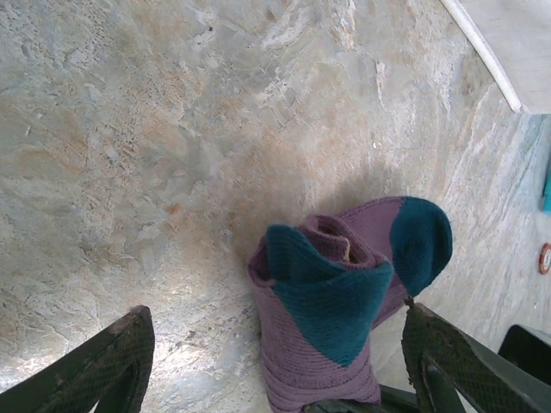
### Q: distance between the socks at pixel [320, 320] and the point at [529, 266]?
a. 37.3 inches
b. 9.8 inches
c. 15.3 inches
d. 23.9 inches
c. 15.3 inches

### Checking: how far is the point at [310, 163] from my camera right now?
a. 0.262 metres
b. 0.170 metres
b. 0.170 metres

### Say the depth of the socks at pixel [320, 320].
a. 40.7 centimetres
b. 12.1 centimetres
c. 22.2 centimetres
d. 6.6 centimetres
b. 12.1 centimetres

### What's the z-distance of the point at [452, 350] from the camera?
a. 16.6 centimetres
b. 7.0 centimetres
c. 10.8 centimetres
b. 7.0 centimetres

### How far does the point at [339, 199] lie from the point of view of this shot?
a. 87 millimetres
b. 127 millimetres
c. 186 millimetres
c. 186 millimetres

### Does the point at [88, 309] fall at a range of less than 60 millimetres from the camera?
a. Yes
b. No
b. No

